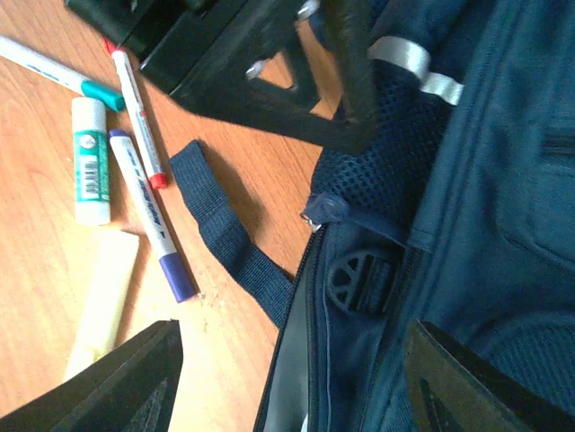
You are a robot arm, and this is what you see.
Query: If this photo were mirrored left-to-right, would the loose navy strap at (x=225, y=236) appear on the right or left of the black buckle at (x=355, y=274)?
Result: Right.
Query: In the picture, if the loose navy strap at (x=225, y=236) slid a little to the right, would the sideways gap between the loose navy strap at (x=225, y=236) and the black buckle at (x=355, y=274) widen?
Result: No.
